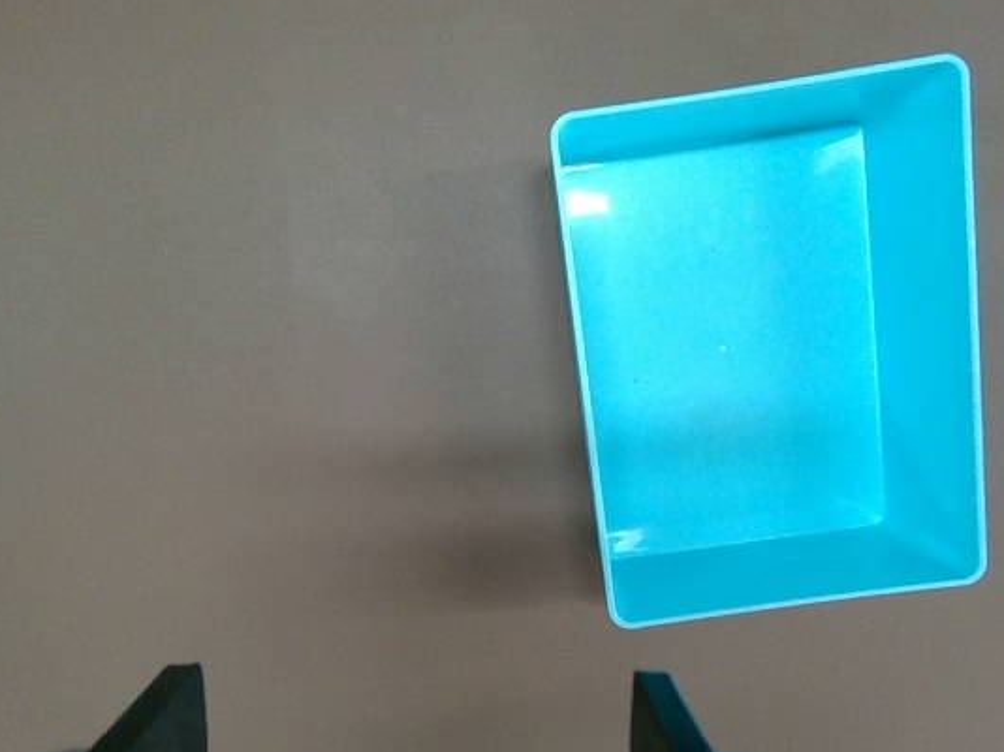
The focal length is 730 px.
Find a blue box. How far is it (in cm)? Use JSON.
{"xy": [771, 237], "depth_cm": 52.4}
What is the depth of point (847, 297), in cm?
52.9
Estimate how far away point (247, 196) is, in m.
0.529
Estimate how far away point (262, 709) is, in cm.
59.1
